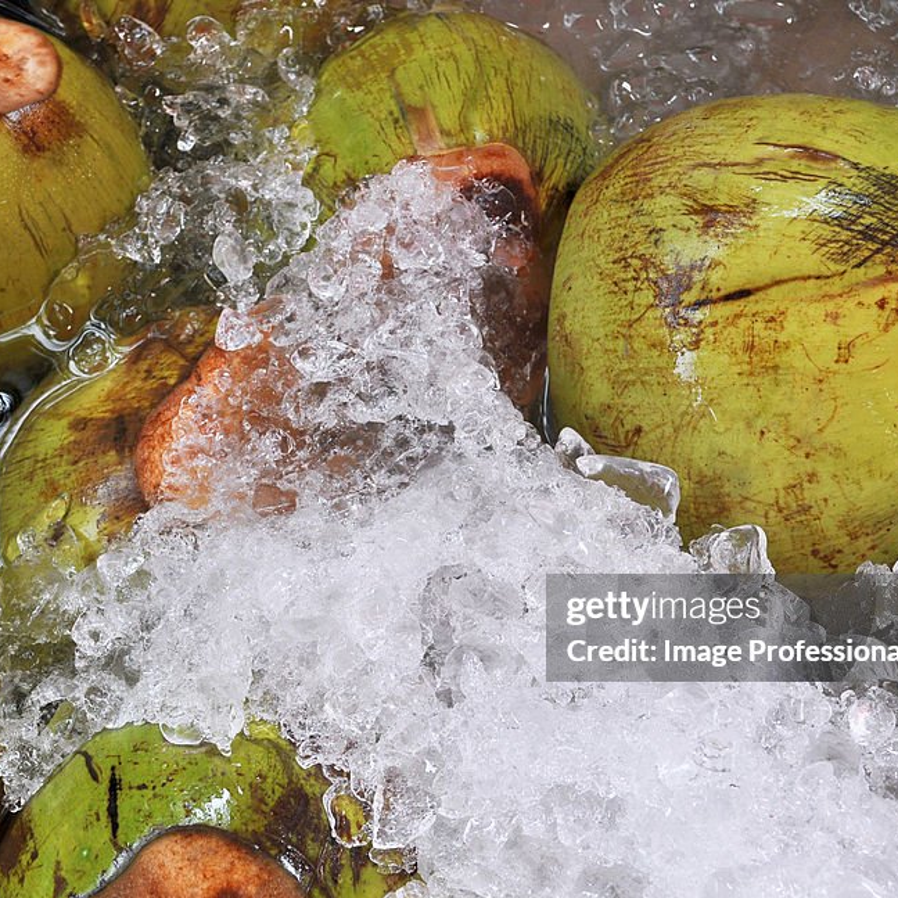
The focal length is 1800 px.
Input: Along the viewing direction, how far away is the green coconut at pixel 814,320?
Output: 60.1 centimetres.
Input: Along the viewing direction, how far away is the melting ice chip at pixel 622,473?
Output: 64.4 centimetres.
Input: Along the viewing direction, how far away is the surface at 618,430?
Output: 65.1 centimetres.
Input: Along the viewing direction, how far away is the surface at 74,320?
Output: 74.0 centimetres.
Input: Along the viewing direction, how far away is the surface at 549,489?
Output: 65.3 centimetres.
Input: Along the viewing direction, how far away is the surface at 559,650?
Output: 62.2 centimetres.
